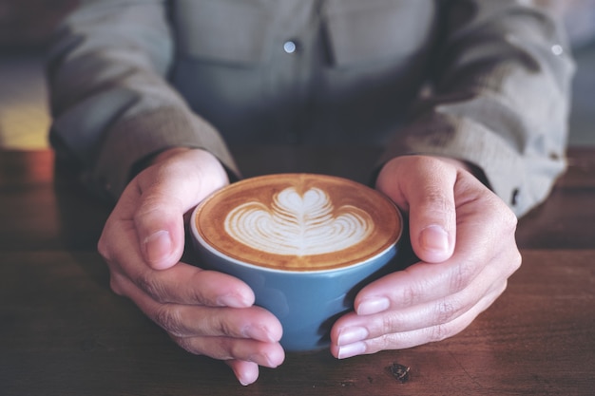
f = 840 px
**Camera-to-blue cup at (301, 286) range? Answer in a sentence.**
From the lens, the blue cup at (301, 286) is about 386mm away.

**farther from camera: the spot at pixel (294, 286) or the spot at pixel (93, 226)? Answer in a sentence.**
Looking at the spot at pixel (294, 286) and the spot at pixel (93, 226), the one further back is the spot at pixel (93, 226).

**Depth reading at the ceramic cup at (299, 246)? Answer in a sentence.**
The distance from the camera to the ceramic cup at (299, 246) is 411mm.

**How far into the scene is the spot at pixel (365, 322), counting from the camera? Answer in a sentence.**
The camera is separated from the spot at pixel (365, 322) by 401mm.

**From where this photo was taken, how far away is the spot at pixel (479, 245)? Answer in a sentence.**
The picture puts the spot at pixel (479, 245) at a depth of 423mm.

